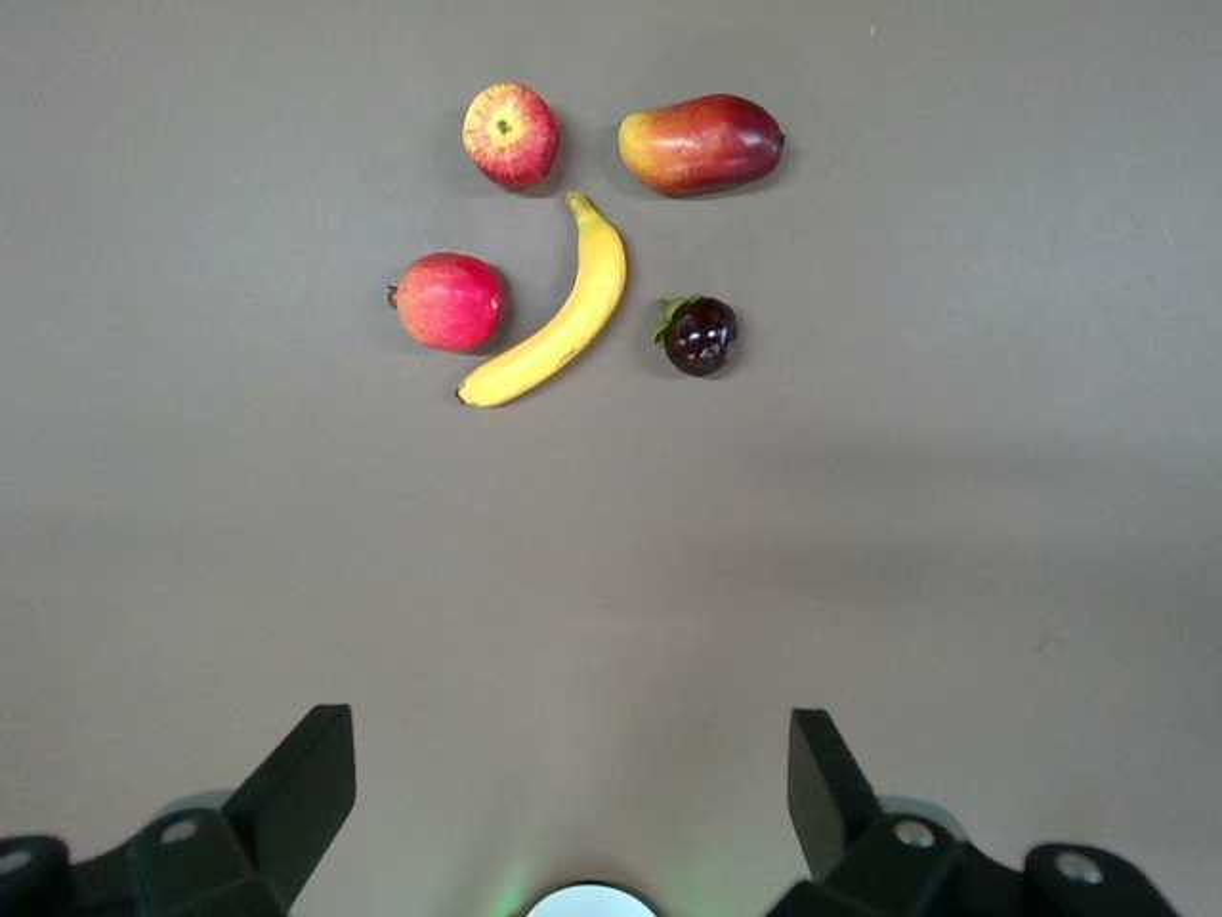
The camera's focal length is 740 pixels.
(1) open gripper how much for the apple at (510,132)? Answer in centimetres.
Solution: 7.1 cm
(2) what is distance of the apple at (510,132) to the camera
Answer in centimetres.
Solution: 53.1 cm
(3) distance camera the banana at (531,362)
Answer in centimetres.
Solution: 58.6 cm
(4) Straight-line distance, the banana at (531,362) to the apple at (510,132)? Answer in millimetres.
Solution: 167 mm
